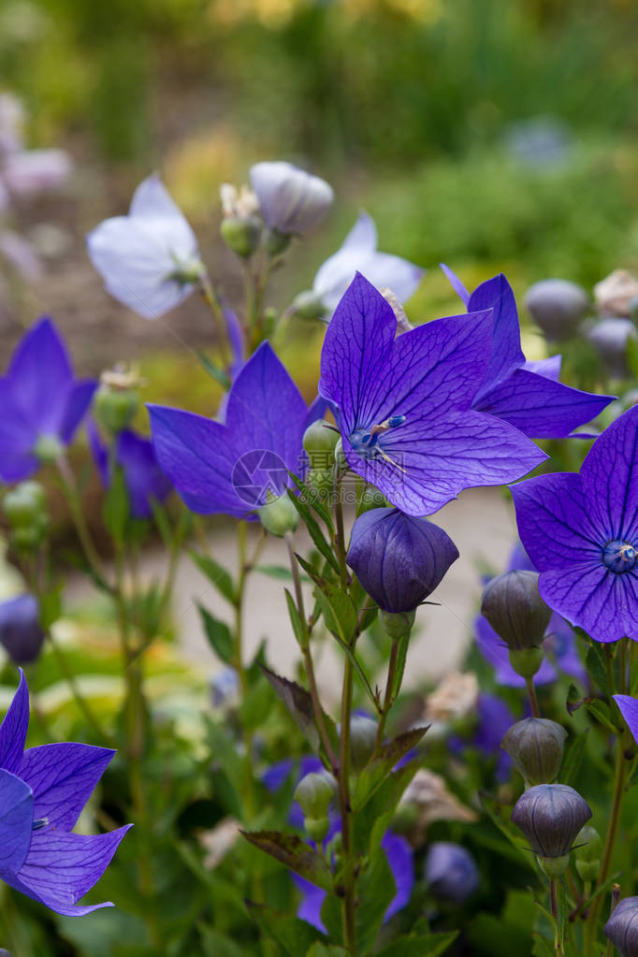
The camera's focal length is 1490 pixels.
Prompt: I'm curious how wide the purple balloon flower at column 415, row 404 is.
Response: Probably around 58 millimeters.

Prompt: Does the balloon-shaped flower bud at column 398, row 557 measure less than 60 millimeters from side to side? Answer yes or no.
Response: yes

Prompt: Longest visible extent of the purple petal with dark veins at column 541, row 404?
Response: About 34 millimeters, I think.

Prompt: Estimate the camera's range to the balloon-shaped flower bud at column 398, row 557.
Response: That's 366 millimeters.

